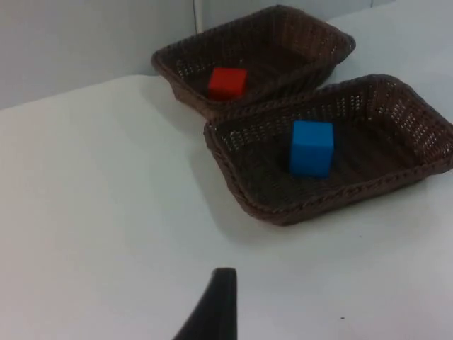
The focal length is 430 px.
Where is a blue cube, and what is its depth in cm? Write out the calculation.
Pixel: (312, 148)
Endpoints: (309, 176), (314, 121)
Apparent size = sqrt((314 - 309)**2 + (176 - 121)**2) = 55 px
True size ~ 7.0 cm
Distance from the camera = focal length * true size / apparent size = 430 * 7.0 / 55 = 54.7 cm
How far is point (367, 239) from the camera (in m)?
0.506
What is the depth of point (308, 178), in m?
0.559
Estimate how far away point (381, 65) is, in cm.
76.8
